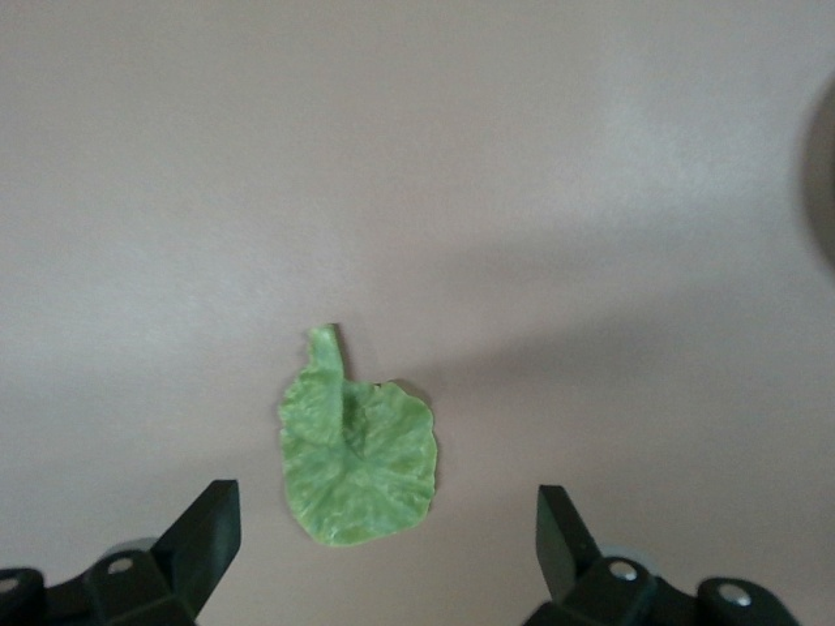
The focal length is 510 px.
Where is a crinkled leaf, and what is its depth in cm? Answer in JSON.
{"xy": [358, 440], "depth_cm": 33.0}
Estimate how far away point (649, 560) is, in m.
0.348
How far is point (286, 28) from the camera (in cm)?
31.1
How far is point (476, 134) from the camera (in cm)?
32.3
